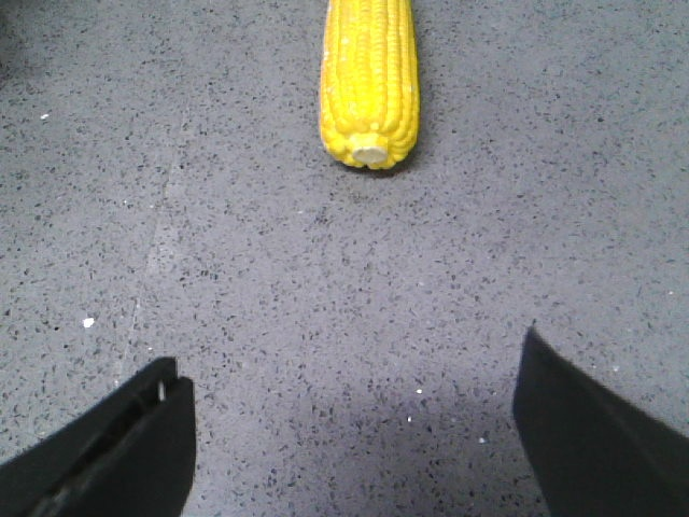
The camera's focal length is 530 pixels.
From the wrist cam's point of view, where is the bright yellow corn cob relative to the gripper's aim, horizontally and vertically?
Right: 0.010 m, up: 0.056 m.

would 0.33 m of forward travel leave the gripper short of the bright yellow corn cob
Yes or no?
No.

